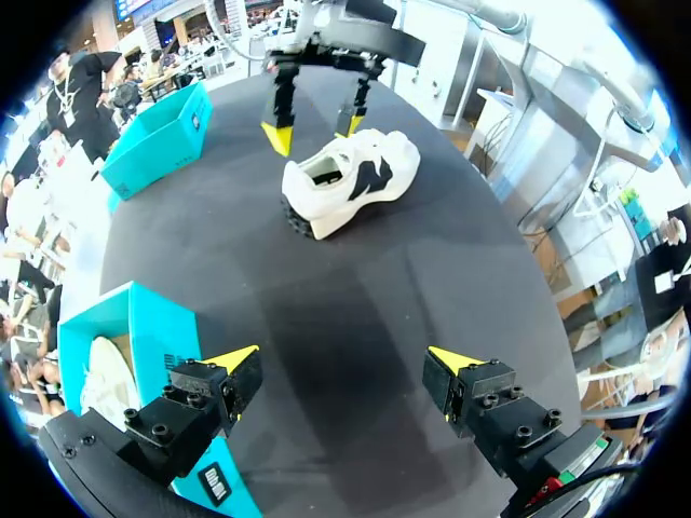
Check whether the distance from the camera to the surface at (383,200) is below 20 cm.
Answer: no
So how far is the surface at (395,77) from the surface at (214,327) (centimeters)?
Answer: approx. 191.2 cm
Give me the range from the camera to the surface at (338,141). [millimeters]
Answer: approx. 317 mm
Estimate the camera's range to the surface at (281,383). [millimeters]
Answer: approx. 272 mm
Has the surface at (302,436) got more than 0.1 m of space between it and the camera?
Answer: yes
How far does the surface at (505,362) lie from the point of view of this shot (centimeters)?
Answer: approx. 27.8 cm
